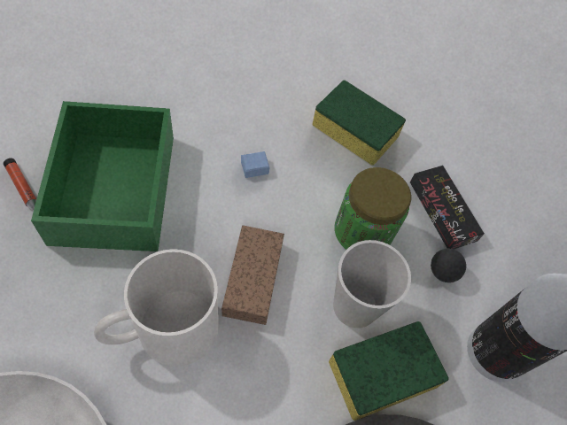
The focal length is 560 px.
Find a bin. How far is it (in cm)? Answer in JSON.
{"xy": [105, 177], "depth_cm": 69.2}
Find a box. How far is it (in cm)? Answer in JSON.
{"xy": [252, 275], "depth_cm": 61.9}
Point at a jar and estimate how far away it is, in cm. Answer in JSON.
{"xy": [373, 207], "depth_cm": 59.9}
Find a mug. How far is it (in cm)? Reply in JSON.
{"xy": [168, 306], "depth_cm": 61.8}
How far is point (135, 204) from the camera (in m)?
0.677
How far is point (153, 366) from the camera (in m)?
0.589
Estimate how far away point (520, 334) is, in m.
0.522
